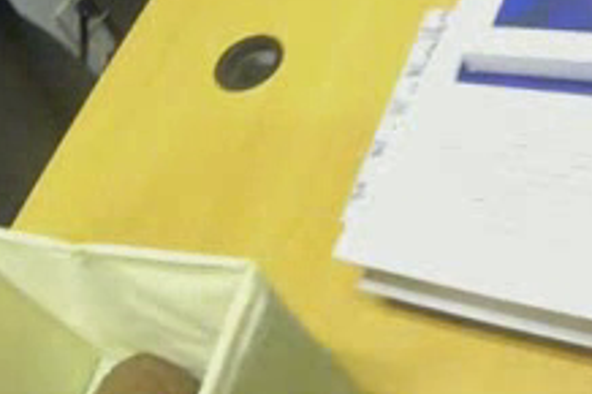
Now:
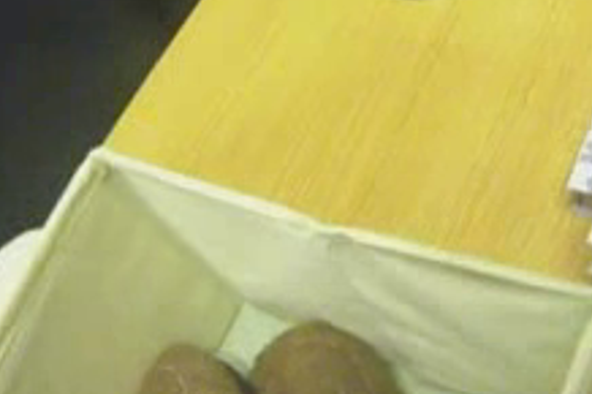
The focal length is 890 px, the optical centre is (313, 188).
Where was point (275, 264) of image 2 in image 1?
[73, 296]
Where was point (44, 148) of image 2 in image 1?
out of view
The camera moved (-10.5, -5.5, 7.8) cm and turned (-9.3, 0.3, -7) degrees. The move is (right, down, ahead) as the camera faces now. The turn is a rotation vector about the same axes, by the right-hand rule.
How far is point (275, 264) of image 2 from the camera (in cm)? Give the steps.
Same point in image 1: (73, 296)
Lens distortion: too large to triangulate
Depth ≈ 34.8 cm
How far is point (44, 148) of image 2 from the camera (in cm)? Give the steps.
Same point in image 1: out of view, so can't triangulate
Depth ≈ 104.4 cm
